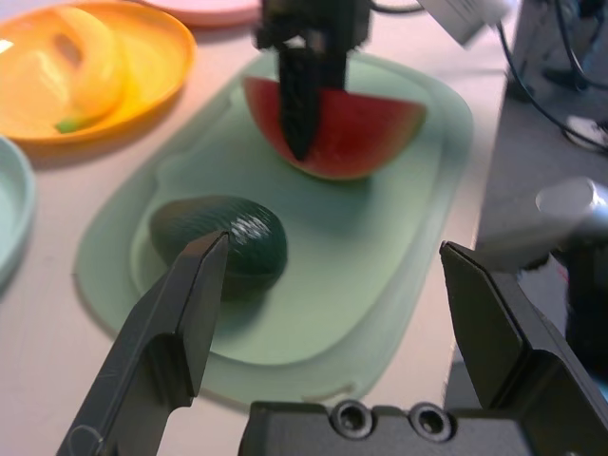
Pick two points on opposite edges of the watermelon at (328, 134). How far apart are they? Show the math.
Real size ≈ 6.1 cm
Edge pixels: (322, 177), (335, 90)
Size in the image = sqrt((335 - 322)^2 + (177 - 90)^2) = 88 px
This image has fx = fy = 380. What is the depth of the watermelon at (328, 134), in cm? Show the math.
Depth = focal length * real size / size in the image = 380 * 6.1 / 88 = 26.3 cm
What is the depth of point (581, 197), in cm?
43.6
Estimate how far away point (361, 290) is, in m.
0.24
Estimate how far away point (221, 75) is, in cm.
36.0
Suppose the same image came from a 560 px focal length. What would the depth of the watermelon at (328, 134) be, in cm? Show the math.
Depth = focal length * real size / size in the image = 560 * 6.1 / 88 = 38.8 cm
